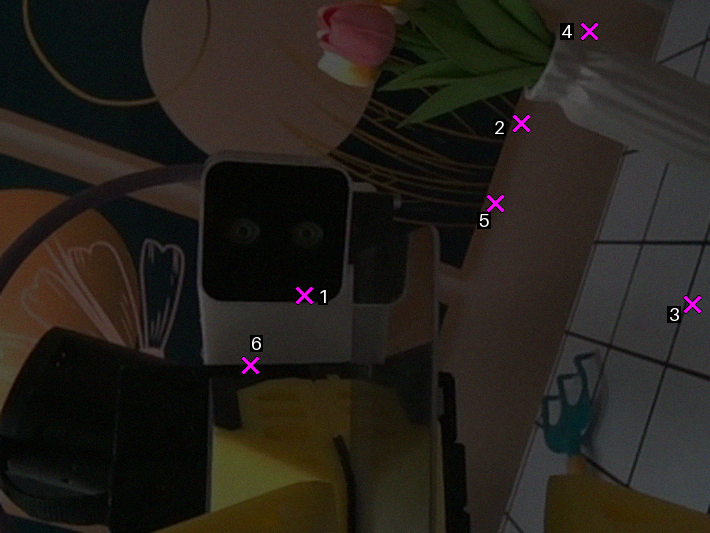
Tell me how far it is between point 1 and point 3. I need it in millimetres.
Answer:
about 415 millimetres
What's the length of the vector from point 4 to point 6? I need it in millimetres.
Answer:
about 733 millimetres
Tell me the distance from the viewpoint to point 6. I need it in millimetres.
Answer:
about 212 millimetres
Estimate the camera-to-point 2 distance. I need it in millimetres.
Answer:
about 801 millimetres
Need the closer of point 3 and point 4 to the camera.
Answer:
point 3
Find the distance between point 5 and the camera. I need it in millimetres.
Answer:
about 801 millimetres
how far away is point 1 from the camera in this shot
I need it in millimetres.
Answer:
about 213 millimetres
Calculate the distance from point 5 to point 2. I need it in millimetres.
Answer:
about 96 millimetres
